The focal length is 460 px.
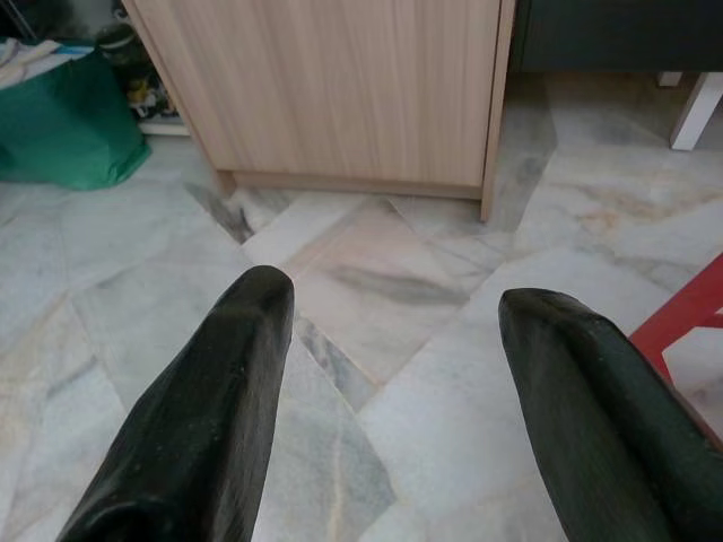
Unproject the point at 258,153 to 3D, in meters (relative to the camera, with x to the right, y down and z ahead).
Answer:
(-0.204, -0.226, 0.873)

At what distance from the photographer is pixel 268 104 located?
779mm

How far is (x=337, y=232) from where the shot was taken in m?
0.901

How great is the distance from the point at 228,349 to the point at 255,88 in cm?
77.7

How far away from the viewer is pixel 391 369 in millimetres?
710

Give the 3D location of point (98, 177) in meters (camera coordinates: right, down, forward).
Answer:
(-0.624, -0.220, 1.066)

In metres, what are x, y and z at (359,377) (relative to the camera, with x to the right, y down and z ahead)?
(-0.008, 0.164, 0.707)

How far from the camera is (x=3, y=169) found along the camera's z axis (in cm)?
108.1

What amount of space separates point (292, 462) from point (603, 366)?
63.9 centimetres

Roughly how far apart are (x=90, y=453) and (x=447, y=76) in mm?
775

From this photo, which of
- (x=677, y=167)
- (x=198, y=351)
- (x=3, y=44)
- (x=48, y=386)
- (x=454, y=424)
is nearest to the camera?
(x=198, y=351)

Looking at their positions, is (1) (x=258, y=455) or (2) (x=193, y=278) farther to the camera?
(2) (x=193, y=278)

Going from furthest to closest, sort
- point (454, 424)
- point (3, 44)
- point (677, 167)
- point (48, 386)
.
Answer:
point (3, 44) → point (677, 167) → point (48, 386) → point (454, 424)

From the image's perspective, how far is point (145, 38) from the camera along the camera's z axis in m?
0.729

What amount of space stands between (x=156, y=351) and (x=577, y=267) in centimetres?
74.0

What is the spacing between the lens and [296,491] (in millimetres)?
612

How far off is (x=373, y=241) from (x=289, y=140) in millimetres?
240

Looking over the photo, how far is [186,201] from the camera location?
1.015 metres

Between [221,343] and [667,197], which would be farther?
[667,197]

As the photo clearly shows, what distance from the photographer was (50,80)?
909mm

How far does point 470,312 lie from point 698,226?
45.2 centimetres

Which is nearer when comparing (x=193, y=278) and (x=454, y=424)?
(x=454, y=424)

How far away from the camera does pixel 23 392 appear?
0.771 metres
